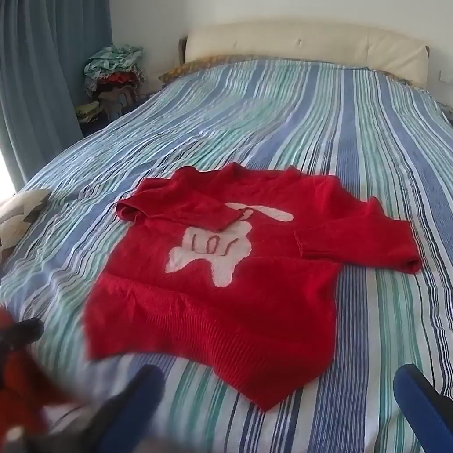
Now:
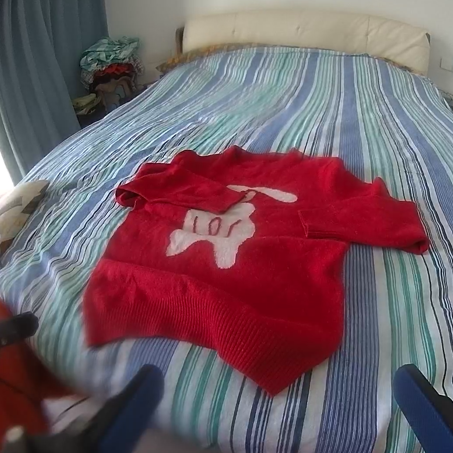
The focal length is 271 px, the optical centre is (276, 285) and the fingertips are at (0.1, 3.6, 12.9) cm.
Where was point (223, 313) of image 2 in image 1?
[219, 332]
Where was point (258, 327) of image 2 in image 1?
[252, 346]
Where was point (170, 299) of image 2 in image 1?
[168, 316]
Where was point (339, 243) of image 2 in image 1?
[333, 263]
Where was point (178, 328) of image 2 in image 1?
[175, 345]
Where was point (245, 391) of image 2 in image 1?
[238, 406]
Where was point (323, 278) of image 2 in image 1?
[316, 298]
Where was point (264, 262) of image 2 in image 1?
[259, 282]
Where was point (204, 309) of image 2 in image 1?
[200, 328]
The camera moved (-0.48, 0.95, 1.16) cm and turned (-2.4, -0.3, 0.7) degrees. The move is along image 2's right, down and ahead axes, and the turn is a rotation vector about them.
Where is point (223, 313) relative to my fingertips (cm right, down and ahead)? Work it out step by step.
Same point in image 1: (219, 332)
Lens distortion: small
Without the rotation = (219, 332) rotated by (2.4, 0.3, -0.7) degrees = (221, 321)
Shift in y = 321 - 313 = 8 px, too small to triangulate
Estimated depth ≈ 25.4 cm
Right of the camera = (x - centre x) × depth / focal length = (223 - 276) × 25.4 / 271 = -5.0 cm
Down from the camera = (y - centre y) × depth / focal length = (313 - 285) × 25.4 / 271 = 2.6 cm
Offset = (right, down, depth) - fingertips = (-5.0, 2.6, 25.4) - (0.1, 3.6, 12.9) = (-5.1, -1.0, 12.5) cm
Between the fingers? no
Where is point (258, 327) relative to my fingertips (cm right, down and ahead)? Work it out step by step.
Same point in image 1: (252, 346)
Lens distortion: small
Without the rotation = (252, 346) rotated by (2.4, 0.3, -0.7) degrees = (254, 334)
Shift in y = 334 - 327 = 7 px, too small to triangulate
Estimated depth ≈ 24.5 cm
Right of the camera = (x - centre x) × depth / focal length = (258 - 276) × 24.5 / 271 = -1.6 cm
Down from the camera = (y - centre y) × depth / focal length = (327 - 285) × 24.5 / 271 = 3.8 cm
Offset = (right, down, depth) - fingertips = (-1.6, 3.8, 24.5) - (0.1, 3.6, 12.9) = (-1.7, 0.2, 11.6) cm
Between the fingers? no
